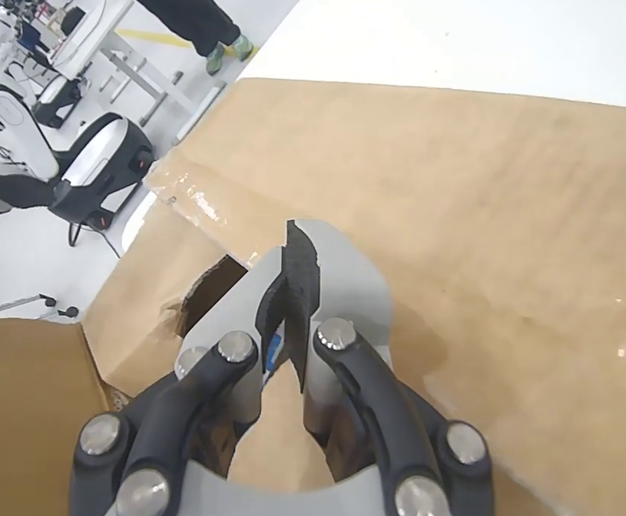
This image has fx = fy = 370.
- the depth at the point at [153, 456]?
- Roughly 2.4 in.
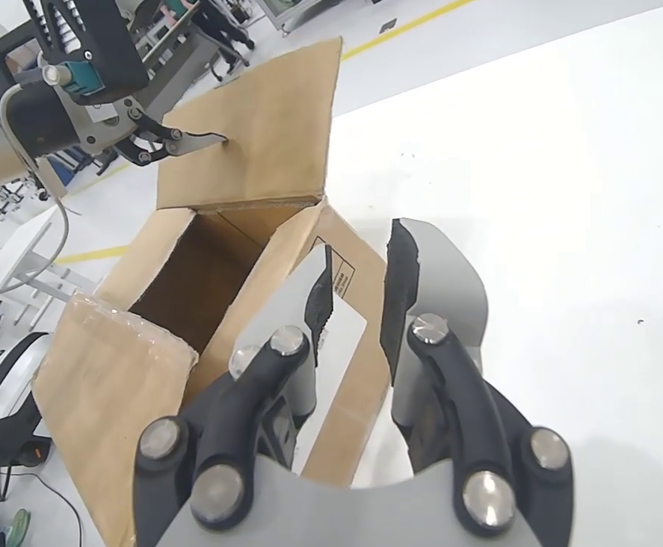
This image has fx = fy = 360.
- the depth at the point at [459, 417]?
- Roughly 2.7 in.
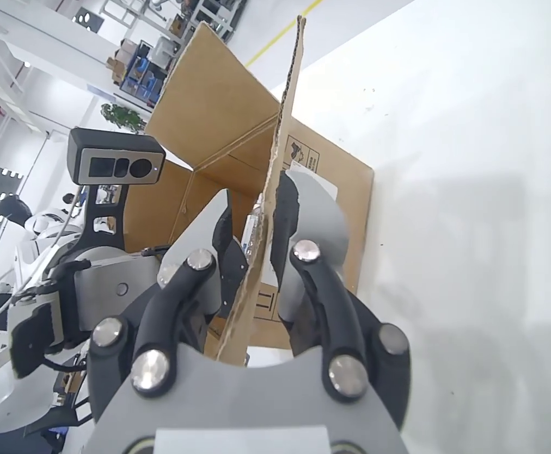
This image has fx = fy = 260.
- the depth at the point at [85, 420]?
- Roughly 61.3 in.
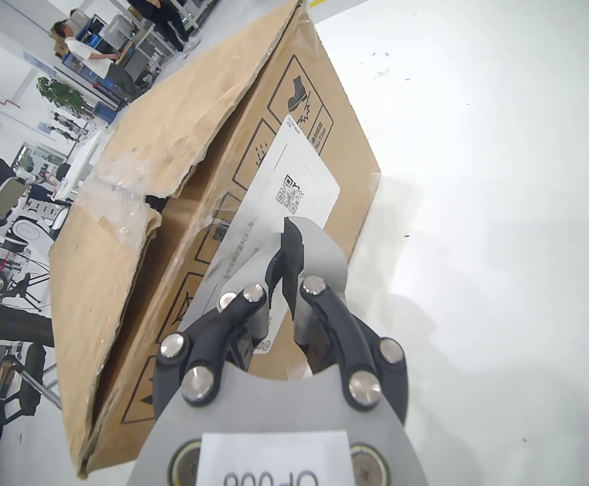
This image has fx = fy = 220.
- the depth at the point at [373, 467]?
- Roughly 1.9 in.
